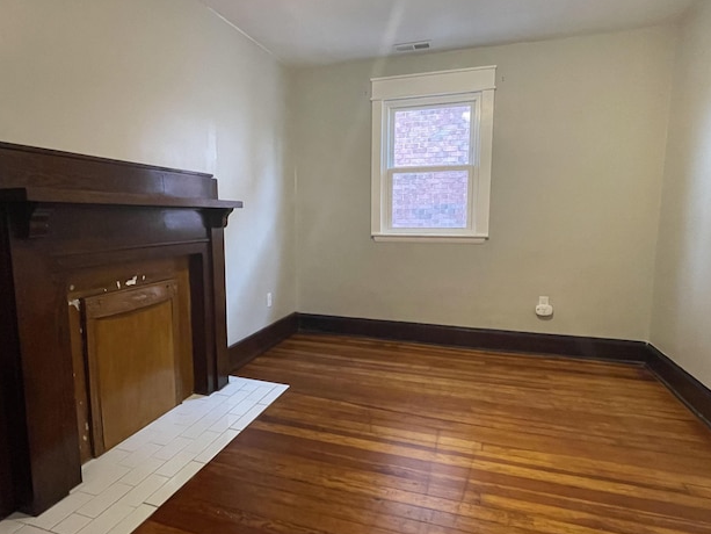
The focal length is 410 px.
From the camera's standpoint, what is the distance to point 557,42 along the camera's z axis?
3.10 meters

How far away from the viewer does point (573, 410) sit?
2.44 metres

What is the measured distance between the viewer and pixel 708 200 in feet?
7.91

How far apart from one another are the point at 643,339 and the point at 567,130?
5.63 ft

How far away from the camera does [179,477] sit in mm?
1770

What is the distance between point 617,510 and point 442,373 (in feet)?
4.80

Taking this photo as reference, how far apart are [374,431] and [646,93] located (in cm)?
303

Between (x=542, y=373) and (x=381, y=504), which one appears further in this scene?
(x=542, y=373)

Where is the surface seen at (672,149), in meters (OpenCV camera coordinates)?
(2.22, -0.83, 2.89)

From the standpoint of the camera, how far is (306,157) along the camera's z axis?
151 inches

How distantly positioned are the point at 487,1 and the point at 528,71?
84cm

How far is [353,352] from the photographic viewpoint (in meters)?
3.44

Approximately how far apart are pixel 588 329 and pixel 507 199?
48.3 inches

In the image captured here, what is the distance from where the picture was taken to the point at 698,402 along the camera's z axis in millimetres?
2372

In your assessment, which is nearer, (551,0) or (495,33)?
(551,0)

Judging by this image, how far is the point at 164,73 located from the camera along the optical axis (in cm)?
228

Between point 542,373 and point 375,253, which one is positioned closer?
point 542,373

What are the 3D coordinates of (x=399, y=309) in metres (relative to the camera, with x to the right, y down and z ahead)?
(0.40, 0.39, 3.74)

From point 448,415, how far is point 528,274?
1.56 meters

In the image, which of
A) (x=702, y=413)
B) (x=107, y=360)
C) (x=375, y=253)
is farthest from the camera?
(x=375, y=253)

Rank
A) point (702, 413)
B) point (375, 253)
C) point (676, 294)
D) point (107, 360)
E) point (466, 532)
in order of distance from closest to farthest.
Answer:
1. point (466, 532)
2. point (107, 360)
3. point (702, 413)
4. point (676, 294)
5. point (375, 253)

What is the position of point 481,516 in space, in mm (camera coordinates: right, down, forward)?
(484, 955, 1567)

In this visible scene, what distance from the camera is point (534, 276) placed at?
11.1ft
